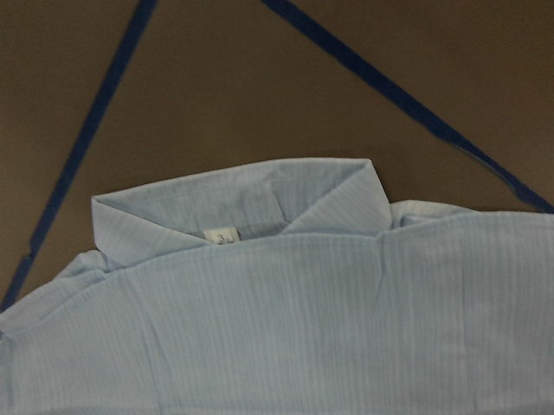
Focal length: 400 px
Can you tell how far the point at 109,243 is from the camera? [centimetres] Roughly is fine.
About 31 cm.
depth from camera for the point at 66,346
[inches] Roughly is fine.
About 14 in.
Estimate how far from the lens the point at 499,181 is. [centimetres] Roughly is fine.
About 25 cm.
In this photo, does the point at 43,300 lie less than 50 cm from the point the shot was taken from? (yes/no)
Yes.
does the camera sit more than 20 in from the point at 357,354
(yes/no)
No.
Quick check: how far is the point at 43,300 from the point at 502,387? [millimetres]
About 368 mm.
